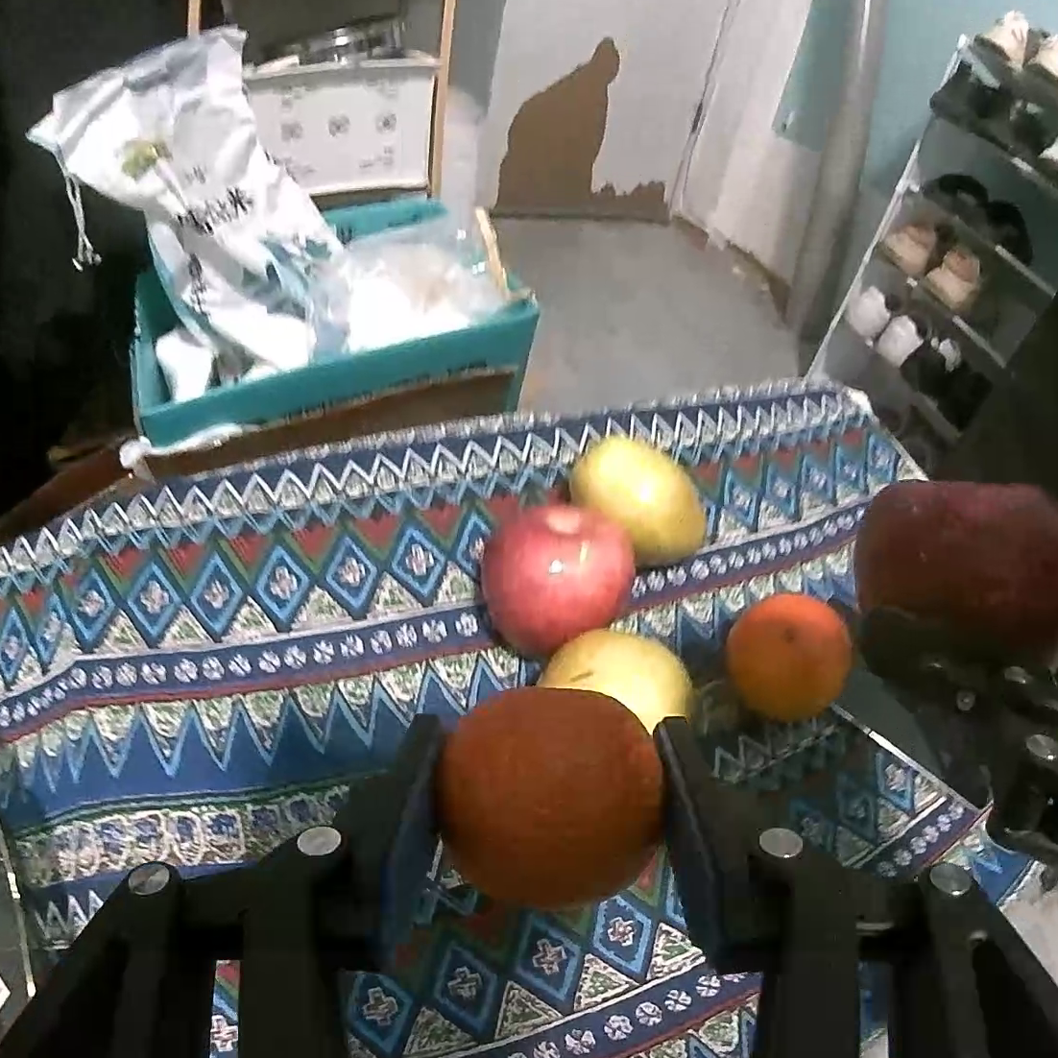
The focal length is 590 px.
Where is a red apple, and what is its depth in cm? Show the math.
Location: (557, 568)
Endpoints: (486, 606), (628, 537)
Size in the image = √((628 - 486)² + (606 - 537)²) = 158 px
True size ≈ 7.3 cm
Distance from the camera = focal length × true size / size in the image = 590 × 7.3 / 158 = 27.3 cm
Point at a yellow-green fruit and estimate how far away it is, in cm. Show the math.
Location: (621, 478)
Endpoints: (590, 448), (697, 550)
Size in the image = √((697 - 590)² + (550 - 448)²) = 148 px
True size ≈ 8.0 cm
Distance from the camera = focal length × true size / size in the image = 590 × 8.0 / 148 = 31.9 cm
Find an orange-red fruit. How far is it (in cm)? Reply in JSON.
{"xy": [546, 777], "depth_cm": 9.3}
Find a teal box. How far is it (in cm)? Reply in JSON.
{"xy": [498, 344], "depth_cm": 48.8}
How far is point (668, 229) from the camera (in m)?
1.591
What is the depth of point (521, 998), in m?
0.197
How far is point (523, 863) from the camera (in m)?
0.089
